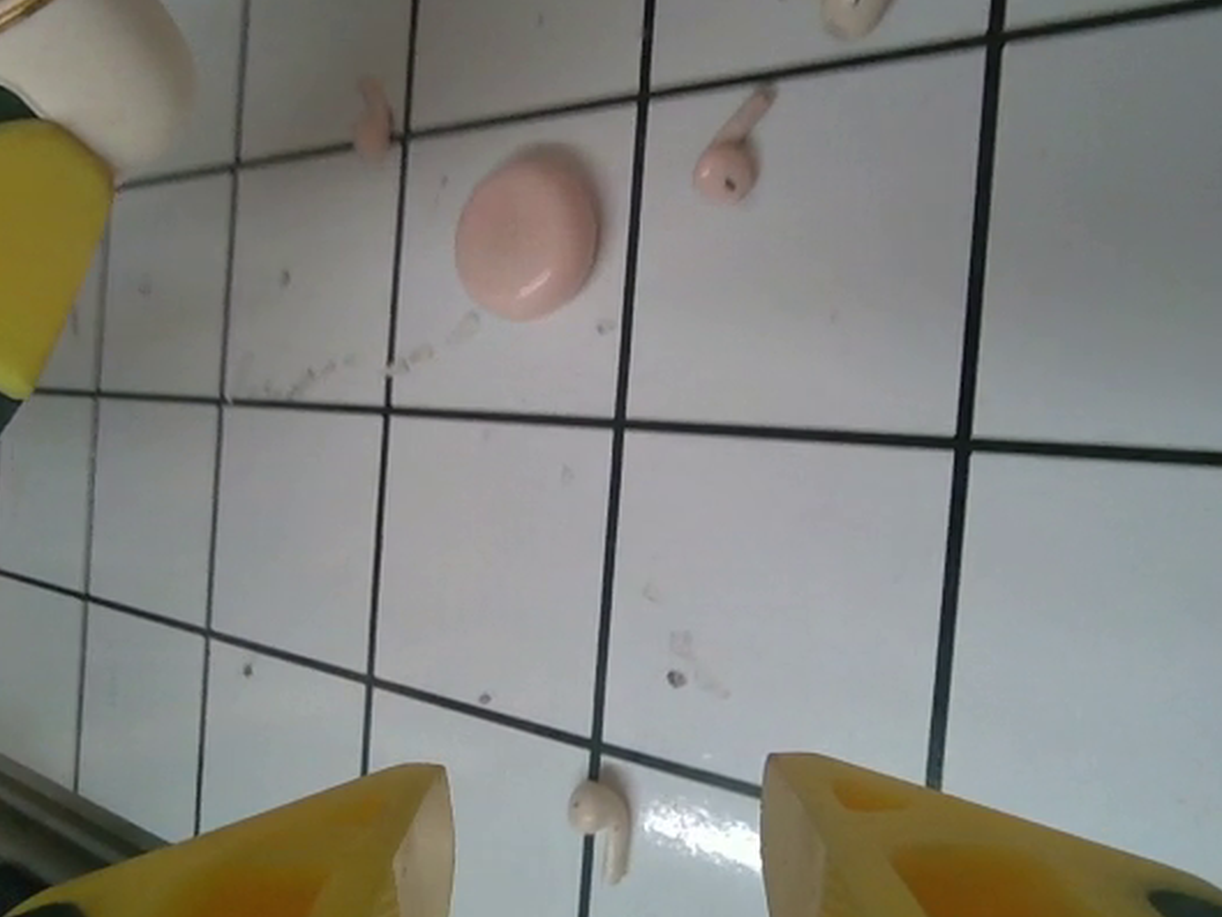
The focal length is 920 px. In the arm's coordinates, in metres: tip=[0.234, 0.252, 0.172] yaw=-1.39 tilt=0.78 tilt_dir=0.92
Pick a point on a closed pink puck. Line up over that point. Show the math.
Closed pink puck: at (525, 232)
Spot straight below the gripper: (962, 650)
Error right in the picture ≈ -0.115 m
Error up in the picture ≈ 0.124 m
Picture right, in the arm's axes = (cos(yaw), sin(yaw)) = (cos(-1.39), sin(-1.39)) = (0.180, -0.984)
Picture up, in the arm's axes = (-sin(yaw), cos(yaw)) = (0.984, 0.180)
Move = error right * picture right + error up * picture up = -0.115 * (0.180, -0.984) + 0.124 * (0.984, 0.180) = (0.101, 0.135) m
Goal = tip + move = (0.234, 0.252) + (0.101, 0.135) = (0.335, 0.387) m
Distance to move = sqrt(0.101^2 + 0.135^2) = 0.169 m
Lined up already (within 0.02 m)? 0.169 >= 0.02, so no
